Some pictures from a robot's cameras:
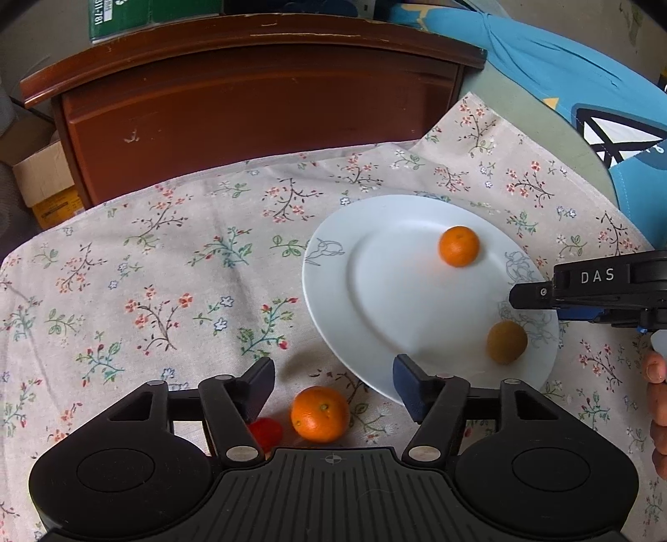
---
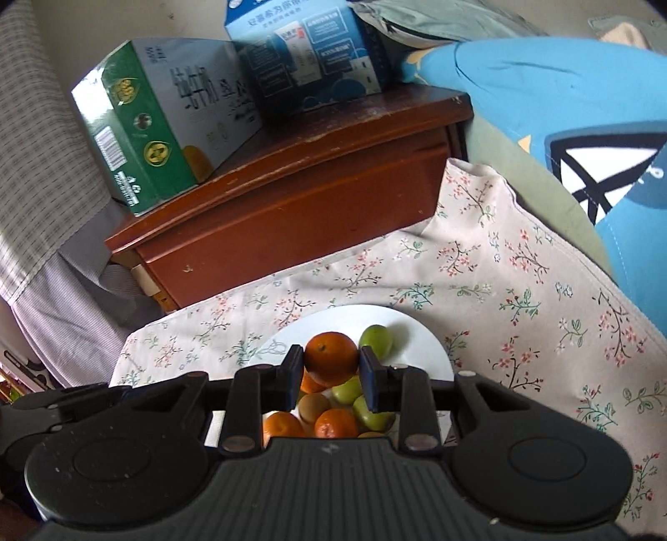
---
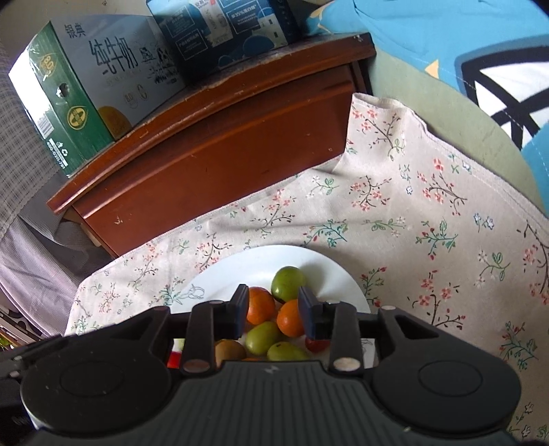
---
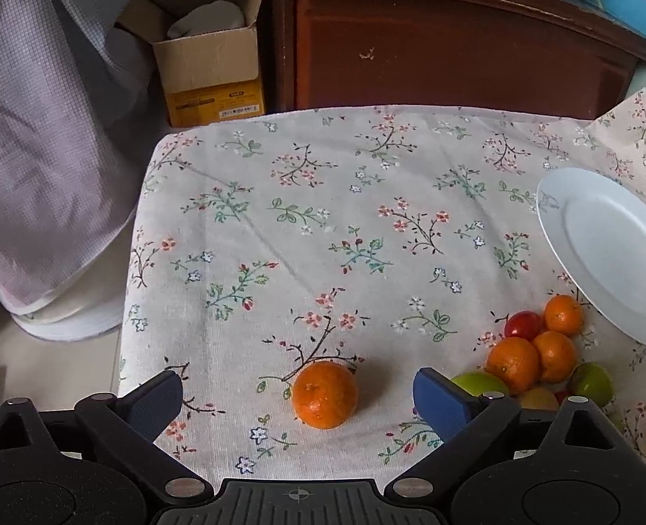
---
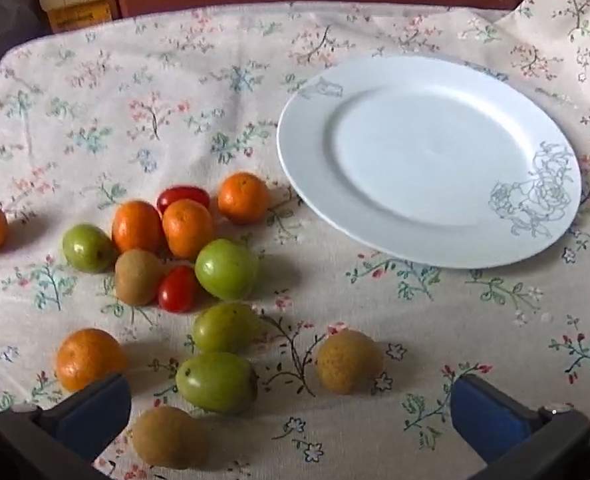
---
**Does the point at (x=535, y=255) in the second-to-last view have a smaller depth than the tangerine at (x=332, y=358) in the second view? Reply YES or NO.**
NO

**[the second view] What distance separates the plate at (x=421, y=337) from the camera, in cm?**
26.2

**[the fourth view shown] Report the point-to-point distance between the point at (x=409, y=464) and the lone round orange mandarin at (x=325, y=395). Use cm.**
6.0

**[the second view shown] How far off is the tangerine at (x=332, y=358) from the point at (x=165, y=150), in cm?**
29.6

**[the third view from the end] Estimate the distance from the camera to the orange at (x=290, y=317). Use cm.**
18.3

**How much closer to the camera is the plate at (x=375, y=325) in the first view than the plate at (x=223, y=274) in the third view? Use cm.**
6.7

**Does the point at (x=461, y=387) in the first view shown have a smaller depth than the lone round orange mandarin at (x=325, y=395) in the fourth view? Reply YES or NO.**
YES

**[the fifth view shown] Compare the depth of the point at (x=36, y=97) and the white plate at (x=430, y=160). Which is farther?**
point at (x=36, y=97)

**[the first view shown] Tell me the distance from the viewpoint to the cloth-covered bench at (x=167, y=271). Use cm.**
21.1

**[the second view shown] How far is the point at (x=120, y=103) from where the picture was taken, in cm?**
24.3

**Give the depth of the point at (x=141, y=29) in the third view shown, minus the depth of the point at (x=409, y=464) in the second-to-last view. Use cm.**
13.5

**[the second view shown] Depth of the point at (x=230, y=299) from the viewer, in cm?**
42.1

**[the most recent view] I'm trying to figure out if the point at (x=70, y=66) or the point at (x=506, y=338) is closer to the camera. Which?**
point at (x=506, y=338)

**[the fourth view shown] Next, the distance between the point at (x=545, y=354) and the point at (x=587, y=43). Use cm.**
37.3

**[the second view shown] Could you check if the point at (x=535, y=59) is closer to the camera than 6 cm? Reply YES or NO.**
NO

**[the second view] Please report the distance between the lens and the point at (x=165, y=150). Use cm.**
28.7

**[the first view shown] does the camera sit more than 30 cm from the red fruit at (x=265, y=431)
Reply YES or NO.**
NO

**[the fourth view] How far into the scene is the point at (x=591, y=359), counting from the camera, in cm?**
21.8

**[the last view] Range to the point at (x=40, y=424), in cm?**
8.6

